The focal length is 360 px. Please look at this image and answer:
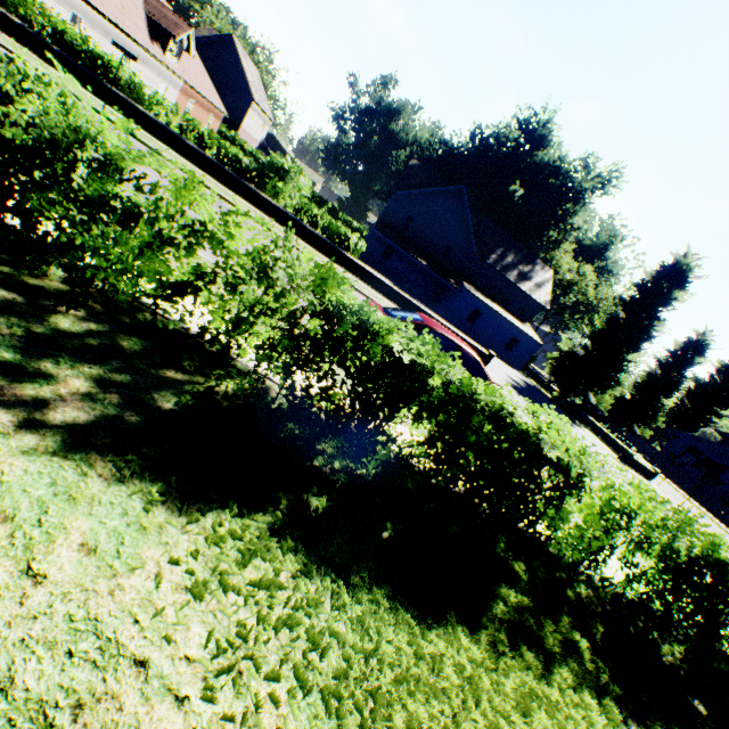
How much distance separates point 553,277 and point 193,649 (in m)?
50.3

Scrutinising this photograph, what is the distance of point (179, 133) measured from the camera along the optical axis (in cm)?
1786

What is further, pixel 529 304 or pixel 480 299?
pixel 529 304

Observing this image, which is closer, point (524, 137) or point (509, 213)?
point (509, 213)

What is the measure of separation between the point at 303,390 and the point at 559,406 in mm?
34001

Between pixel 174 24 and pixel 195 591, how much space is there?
133 ft

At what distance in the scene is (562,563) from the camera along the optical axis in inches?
188

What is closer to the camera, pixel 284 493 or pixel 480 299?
pixel 284 493

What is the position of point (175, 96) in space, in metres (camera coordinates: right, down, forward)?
(-16.74, -23.83, 32.38)

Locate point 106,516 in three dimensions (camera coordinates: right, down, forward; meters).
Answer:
(-1.67, 0.99, 2.37)

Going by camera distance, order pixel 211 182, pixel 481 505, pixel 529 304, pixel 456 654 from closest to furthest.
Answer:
pixel 456 654 < pixel 481 505 < pixel 211 182 < pixel 529 304

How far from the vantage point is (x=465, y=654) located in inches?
124

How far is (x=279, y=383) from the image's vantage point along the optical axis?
4984 mm

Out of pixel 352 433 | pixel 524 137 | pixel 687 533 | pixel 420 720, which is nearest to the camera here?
pixel 420 720

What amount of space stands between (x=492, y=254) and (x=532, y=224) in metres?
12.1

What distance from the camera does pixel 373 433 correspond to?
4020 mm

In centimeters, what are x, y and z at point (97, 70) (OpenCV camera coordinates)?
(-1243, -1371, 1697)

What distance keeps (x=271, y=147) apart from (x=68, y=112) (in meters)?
69.9

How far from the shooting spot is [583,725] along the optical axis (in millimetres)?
3258

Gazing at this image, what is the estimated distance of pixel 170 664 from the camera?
1952 millimetres

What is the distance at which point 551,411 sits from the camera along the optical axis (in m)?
4.80

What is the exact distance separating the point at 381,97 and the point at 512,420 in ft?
289

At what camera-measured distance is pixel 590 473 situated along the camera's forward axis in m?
4.40
